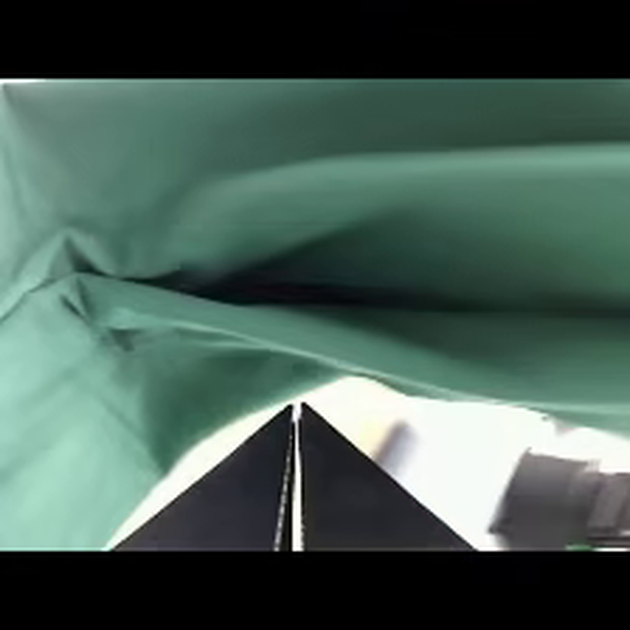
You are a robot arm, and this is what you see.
(1) Estimate how far from the lens the point at (x=532, y=490) is. Roughly is fine.
Solution: 25 inches
(2) Checking: how far is the point at (x=524, y=532) from my camera right now? Roughly is fine.
Solution: 24 inches
(3) What's the z-distance of the point at (x=527, y=530) from the camera? Roughly is fine.
Solution: 24 inches
(4) Distance from camera to the point at (x=566, y=496): does it exceed 10 inches? Write 1 for yes and 0 for no.
Solution: 1
